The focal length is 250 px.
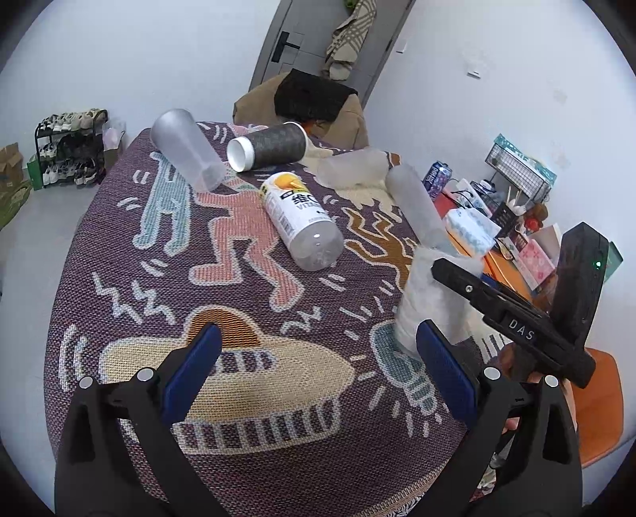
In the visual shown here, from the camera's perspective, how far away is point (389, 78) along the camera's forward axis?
4.600 feet

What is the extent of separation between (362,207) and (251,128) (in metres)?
0.30

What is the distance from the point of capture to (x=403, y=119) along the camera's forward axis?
4.436 feet

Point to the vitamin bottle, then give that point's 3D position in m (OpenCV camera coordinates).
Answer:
[300, 223], at (-0.020, -0.034, 0.267)

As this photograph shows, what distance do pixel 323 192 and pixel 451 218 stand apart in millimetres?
331

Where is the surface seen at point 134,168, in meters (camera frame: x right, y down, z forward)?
(-0.295, -0.139, 0.293)

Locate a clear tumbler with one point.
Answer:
(187, 150)

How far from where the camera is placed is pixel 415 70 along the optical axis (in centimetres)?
118.1

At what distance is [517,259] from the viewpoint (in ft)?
2.07

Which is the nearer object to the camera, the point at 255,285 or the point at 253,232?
the point at 255,285

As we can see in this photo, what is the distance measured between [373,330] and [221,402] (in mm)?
180

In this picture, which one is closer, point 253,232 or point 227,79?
point 253,232

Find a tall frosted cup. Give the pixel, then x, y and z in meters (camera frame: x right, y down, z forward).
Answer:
(415, 207), at (0.195, -0.095, 0.456)

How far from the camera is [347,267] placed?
32.3cm

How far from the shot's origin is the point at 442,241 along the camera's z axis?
0.48 m

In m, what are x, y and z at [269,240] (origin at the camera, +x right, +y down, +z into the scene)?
(-0.062, -0.019, 0.310)

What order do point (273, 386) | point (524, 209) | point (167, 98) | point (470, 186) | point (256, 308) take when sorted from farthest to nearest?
point (167, 98) → point (470, 186) → point (524, 209) → point (256, 308) → point (273, 386)

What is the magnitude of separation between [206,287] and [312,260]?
0.12m

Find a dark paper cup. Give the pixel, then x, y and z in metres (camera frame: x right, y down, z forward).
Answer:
(270, 146), at (-0.082, -0.185, 0.386)

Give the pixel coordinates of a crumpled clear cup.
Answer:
(353, 168)

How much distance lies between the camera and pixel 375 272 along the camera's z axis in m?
0.33

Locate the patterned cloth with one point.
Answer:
[247, 377]

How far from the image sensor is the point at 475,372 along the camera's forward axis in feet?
0.23
